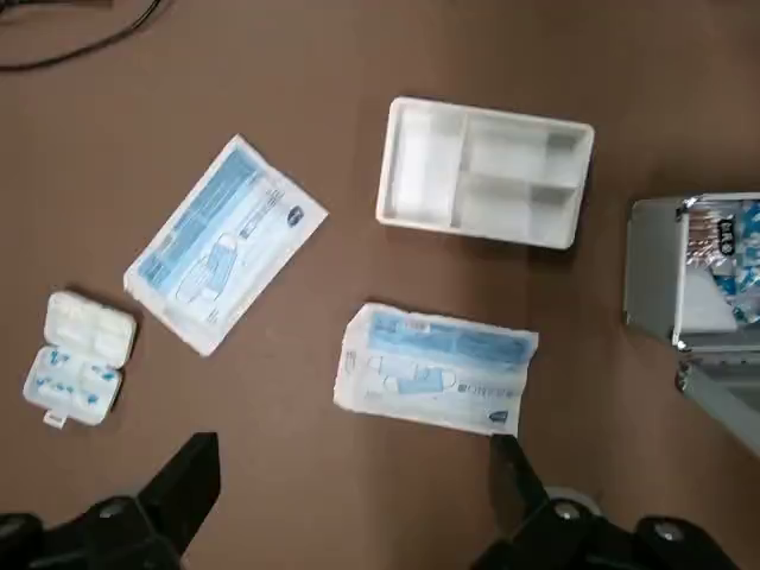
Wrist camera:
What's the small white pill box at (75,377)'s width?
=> 11.2 centimetres
